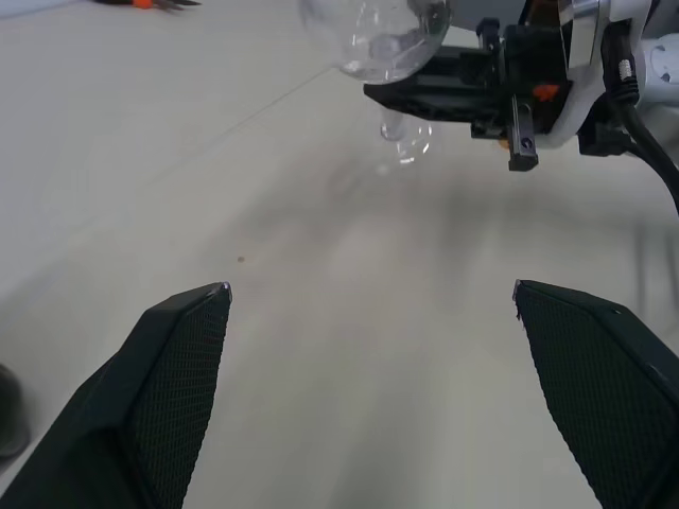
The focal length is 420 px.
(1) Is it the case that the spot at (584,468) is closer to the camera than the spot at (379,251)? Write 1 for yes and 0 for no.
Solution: 1
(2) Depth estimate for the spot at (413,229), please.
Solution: 31.3 cm
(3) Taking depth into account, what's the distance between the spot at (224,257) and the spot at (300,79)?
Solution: 28.9 cm
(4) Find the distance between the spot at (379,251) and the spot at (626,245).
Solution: 19.9 cm
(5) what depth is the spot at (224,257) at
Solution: 27.5 cm
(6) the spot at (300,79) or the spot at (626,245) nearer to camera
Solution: the spot at (626,245)
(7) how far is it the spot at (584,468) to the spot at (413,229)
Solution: 24.4 cm
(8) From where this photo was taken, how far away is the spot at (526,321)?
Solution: 9.9 cm
